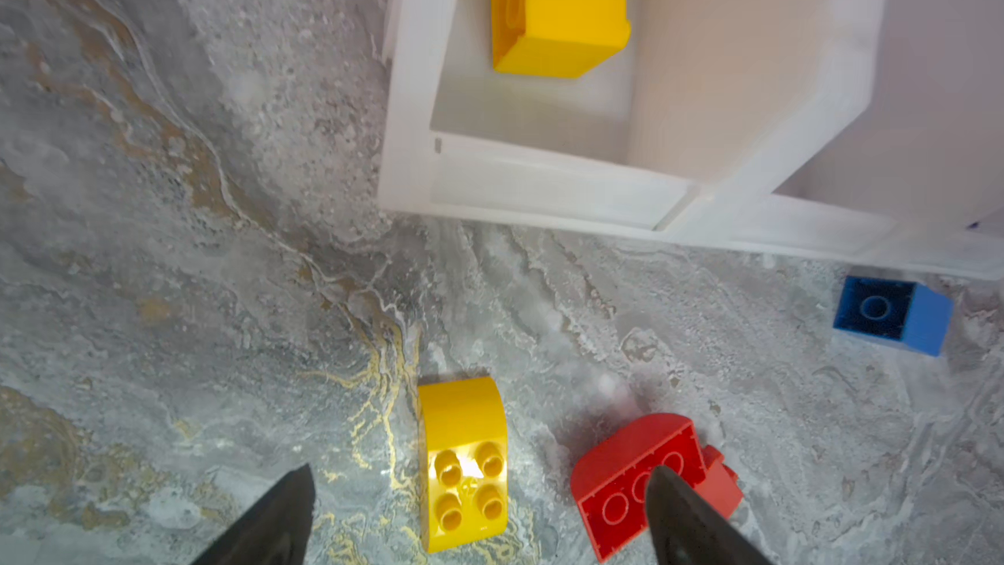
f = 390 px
If a spotlight sweeping sideways lit the blue lego at (893, 312) first and then the yellow lego at (463, 422), which way was it moving, right or left?
Left
If this picture were rotated 180 degrees, would the red lego at (659, 439) end up to the right or left of the yellow lego at (463, 422)?
Left
If this photo were printed on thin paper and held up to a light, would the red lego at (659, 439) look to the left or right of the blue lego at (893, 312) when seen from the back?
Right
Switching sharp focus from the yellow lego at (463, 422) to the blue lego at (893, 312), should the focus distance move farther or nearer?
Farther
